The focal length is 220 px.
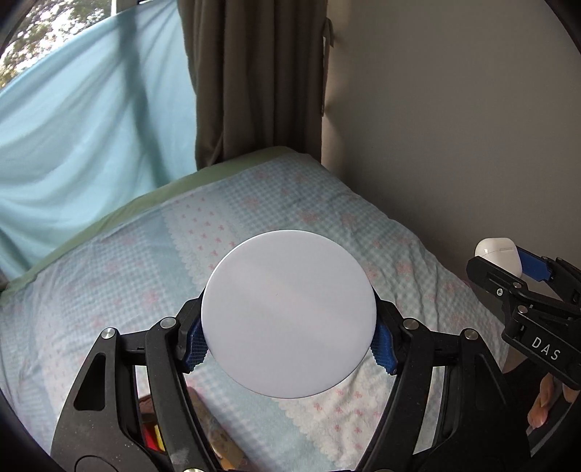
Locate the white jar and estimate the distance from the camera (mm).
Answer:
(289, 320), 74 mm

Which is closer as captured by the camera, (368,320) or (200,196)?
(368,320)

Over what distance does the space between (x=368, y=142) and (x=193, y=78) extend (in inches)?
24.63

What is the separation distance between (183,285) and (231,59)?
1.967 ft

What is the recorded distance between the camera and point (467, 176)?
1.512 feet

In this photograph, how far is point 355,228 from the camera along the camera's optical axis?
0.563 m

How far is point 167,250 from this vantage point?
490 millimetres

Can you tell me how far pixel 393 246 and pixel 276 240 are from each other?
517mm

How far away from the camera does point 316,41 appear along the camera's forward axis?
56.4cm

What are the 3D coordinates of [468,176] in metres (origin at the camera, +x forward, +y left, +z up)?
(0.458, -0.487, 0.124)

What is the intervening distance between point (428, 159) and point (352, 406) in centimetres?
65.2

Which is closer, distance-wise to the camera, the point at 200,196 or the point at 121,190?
the point at 200,196

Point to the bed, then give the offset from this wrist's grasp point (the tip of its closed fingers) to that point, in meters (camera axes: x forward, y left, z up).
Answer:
(153, 261), offset (0.334, 0.334, -0.062)

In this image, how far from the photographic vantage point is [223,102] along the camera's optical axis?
586mm

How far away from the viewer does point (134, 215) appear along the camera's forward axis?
549 mm

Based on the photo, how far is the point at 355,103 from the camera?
67.7cm

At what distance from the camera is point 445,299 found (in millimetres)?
425

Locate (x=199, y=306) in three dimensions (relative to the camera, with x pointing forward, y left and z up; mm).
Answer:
(84, 38, -36)

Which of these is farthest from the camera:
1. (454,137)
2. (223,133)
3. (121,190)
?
(121,190)
